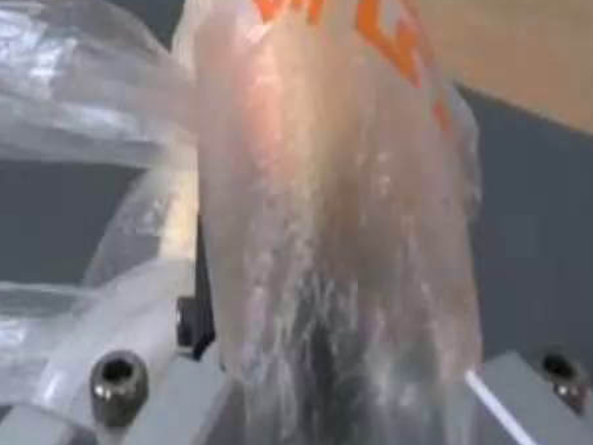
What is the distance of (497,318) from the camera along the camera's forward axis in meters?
0.352

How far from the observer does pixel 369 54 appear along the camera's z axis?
0.115 metres

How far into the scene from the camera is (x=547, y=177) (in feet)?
1.421

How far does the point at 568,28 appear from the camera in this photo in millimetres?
559

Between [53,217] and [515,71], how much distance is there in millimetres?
349

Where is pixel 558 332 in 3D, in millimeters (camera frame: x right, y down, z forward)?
(136, 43, 357)

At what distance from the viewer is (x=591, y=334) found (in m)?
0.360

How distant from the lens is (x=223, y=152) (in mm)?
114

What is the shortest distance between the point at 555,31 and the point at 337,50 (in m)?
0.494

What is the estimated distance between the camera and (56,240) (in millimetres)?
329

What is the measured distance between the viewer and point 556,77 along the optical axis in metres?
0.509

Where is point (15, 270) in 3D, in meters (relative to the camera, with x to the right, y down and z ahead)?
(-0.143, 0.018, 0.313)

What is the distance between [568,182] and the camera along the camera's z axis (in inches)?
17.06

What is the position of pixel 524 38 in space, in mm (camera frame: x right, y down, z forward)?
(182, -111, 534)
